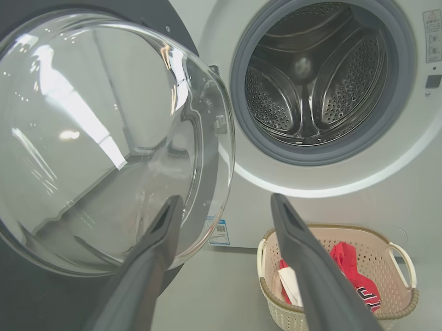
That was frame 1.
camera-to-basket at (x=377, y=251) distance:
19 inches
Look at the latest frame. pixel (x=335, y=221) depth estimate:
22 inches
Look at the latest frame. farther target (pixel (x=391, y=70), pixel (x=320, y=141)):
pixel (x=320, y=141)
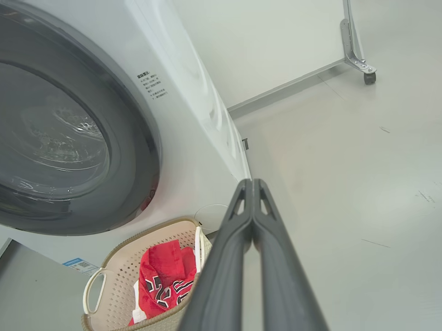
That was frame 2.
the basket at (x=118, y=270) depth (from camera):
23 inches
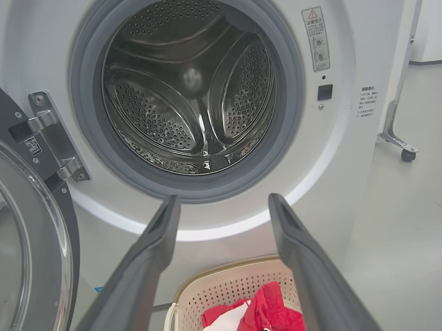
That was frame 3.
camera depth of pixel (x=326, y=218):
18 inches
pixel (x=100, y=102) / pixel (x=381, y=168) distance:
48 inches
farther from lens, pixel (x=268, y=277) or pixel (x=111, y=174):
pixel (x=268, y=277)
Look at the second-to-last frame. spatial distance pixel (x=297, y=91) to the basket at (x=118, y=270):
41 inches
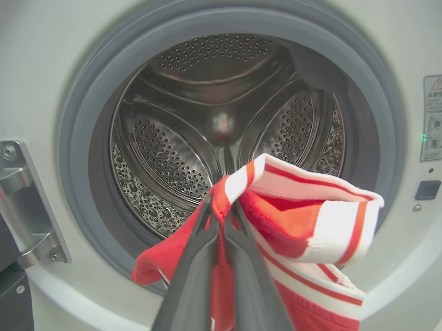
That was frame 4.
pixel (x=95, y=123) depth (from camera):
8 inches
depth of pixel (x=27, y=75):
7 inches
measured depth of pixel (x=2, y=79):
7 inches
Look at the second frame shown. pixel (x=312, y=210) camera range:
23 inches
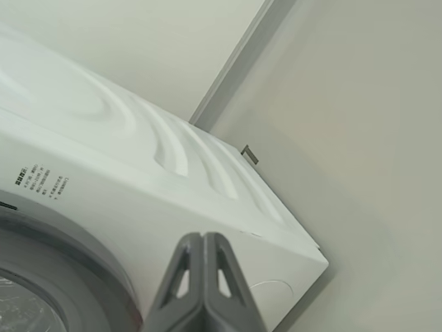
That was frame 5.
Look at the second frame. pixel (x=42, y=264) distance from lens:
40 inches
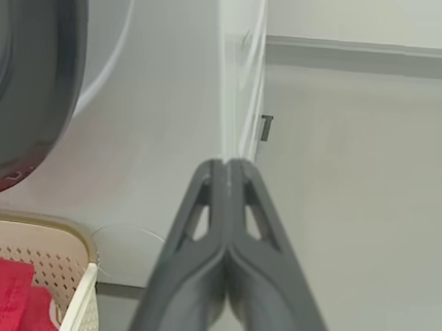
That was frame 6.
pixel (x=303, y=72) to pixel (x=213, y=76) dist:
30 inches
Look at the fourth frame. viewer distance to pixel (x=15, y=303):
7 inches
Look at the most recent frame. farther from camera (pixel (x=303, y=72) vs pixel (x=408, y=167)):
pixel (x=303, y=72)
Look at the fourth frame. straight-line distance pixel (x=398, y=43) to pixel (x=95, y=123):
10 inches
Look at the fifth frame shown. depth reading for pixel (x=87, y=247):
17 inches
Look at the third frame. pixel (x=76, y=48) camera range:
11 inches
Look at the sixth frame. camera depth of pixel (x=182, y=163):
19 inches
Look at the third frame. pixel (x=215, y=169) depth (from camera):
16 inches
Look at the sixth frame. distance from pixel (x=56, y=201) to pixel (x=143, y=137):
6 inches
